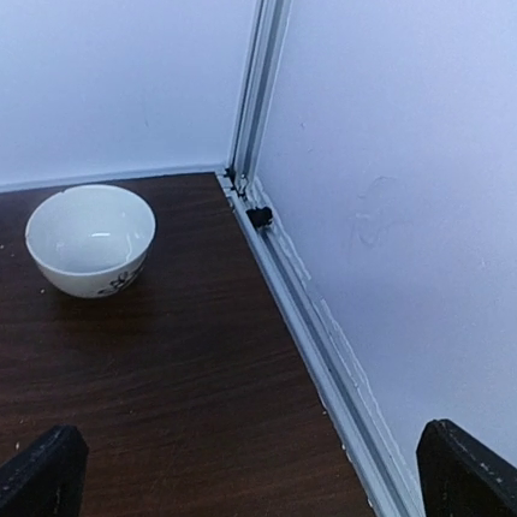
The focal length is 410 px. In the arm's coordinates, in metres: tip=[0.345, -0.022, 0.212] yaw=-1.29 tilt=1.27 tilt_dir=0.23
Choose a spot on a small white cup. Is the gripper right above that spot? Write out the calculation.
Small white cup: at (89, 237)
Where the gripper would land: below the image
Offset right in the image: about -0.132 m
Offset up in the image: about 0.253 m
Image right, in the arm's axes = (cos(yaw), sin(yaw)) = (cos(-1.29), sin(-1.29)) = (0.277, -0.961)
Image up, in the arm's axes = (-sin(yaw), cos(yaw)) = (0.961, 0.277)
Move = offset right * image right + offset up * image up = -0.132 * (0.277, -0.961) + 0.253 * (0.961, 0.277) = (0.207, 0.197) m
Goal = tip + move = (0.345, -0.022) + (0.207, 0.197) = (0.552, 0.175) m
Length of the move = sqrt(0.207^2 + 0.197^2) = 0.286 m
Lined up (within 0.02 m)? 0.286 >= 0.02, so no
